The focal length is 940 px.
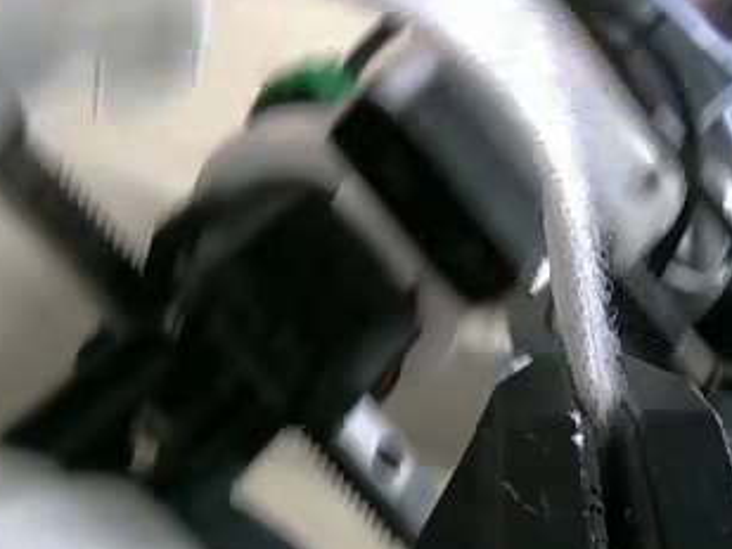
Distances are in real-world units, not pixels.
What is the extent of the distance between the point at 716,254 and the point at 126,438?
0.562 feet

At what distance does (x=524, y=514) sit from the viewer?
63 mm

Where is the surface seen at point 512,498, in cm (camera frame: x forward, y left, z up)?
(6.4, -1.0, -1.6)

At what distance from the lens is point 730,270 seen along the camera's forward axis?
0.26 m

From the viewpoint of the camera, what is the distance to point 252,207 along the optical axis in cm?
17.3

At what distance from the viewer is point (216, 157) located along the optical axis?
198 millimetres

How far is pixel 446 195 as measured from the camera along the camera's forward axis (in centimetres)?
15.4

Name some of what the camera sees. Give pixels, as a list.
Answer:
- white strap (496, 31)

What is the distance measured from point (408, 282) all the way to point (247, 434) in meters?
0.04

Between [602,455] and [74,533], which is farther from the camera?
[74,533]

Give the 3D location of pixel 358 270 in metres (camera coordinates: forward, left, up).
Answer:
(0.172, 0.001, 0.001)

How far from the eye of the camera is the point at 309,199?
0.567 ft

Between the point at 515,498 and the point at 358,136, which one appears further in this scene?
the point at 358,136

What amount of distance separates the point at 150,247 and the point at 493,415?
4.85 inches

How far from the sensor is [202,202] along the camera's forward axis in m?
0.19

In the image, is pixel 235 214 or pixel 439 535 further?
pixel 235 214

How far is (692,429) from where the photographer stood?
0.07m
